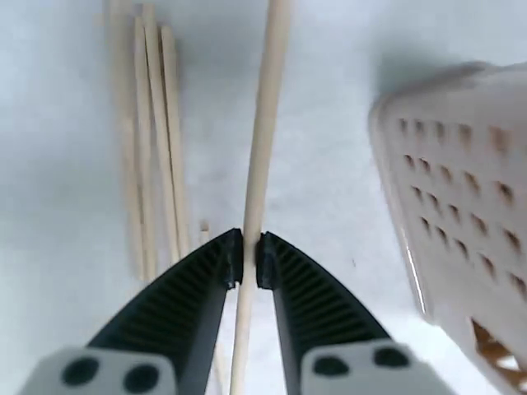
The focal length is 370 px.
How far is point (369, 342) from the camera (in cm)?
8.5
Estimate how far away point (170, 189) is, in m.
0.188
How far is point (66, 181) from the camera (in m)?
0.184
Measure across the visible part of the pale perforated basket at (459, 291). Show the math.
Actual span ≈ 13.2 cm
Edge pixels: (448, 70), (448, 333)
Span in pixels = 333 - 70 = 263 px
